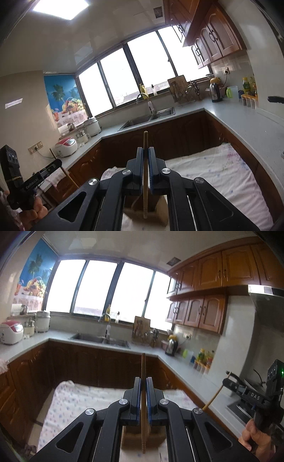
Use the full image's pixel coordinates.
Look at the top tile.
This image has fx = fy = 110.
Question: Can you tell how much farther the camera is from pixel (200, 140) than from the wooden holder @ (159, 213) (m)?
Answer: around 1.00 m

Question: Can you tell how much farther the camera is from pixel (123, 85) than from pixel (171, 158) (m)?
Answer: around 0.61 m

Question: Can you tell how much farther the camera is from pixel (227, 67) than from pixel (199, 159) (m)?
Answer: around 0.51 m

